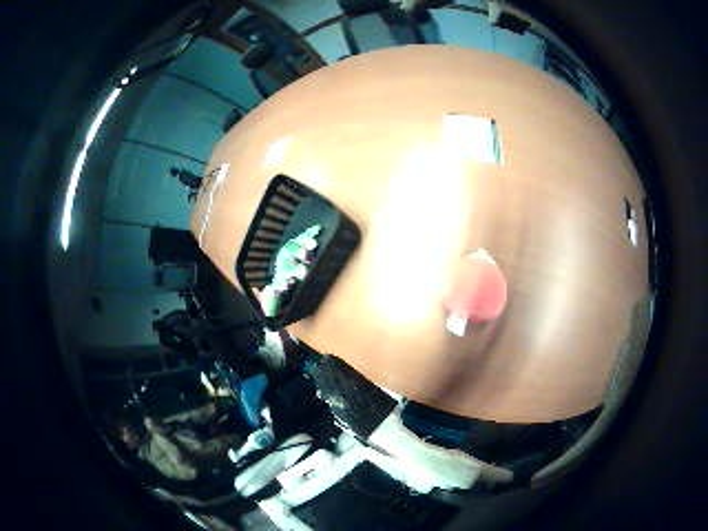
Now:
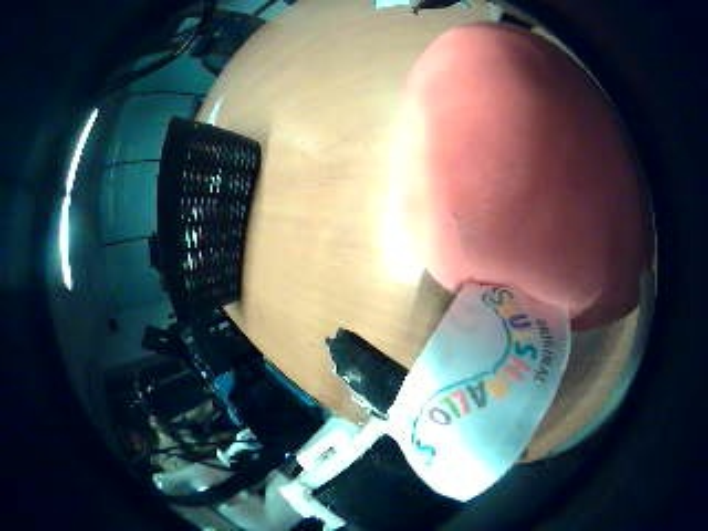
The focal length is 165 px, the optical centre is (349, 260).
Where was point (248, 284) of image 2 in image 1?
[329, 306]
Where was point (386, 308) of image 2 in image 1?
[423, 320]
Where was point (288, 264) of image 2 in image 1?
[374, 299]
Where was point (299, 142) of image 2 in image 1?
[392, 244]
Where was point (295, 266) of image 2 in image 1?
[379, 300]
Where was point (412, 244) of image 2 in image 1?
[435, 298]
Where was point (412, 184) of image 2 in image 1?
[438, 279]
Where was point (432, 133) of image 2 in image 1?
[448, 263]
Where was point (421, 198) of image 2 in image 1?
[440, 284]
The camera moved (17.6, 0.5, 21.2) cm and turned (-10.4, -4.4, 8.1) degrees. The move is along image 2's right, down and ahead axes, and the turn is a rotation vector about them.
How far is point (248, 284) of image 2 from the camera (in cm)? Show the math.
In image 1: (329, 306)
Lens distortion: too large to triangulate
Depth ≈ 27.1 cm
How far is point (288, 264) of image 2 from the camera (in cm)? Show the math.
In image 1: (374, 299)
Lens distortion: small
Corrected for the turn = (374, 299) rotated by (10.4, 4.4, -8.1) degrees = (390, 264)
Shift in x = 390 - 288 = 102 px
Pixels from centre = 390 - 349 = 41 px
Depth = (focal length × move right - pixels from centre × move ahead) / shift = (165 × 17.6 - 41 × 21.2) / 102 = (2904 - 869.2) / 102 = 2034.8 / 102 = 19.9 cm
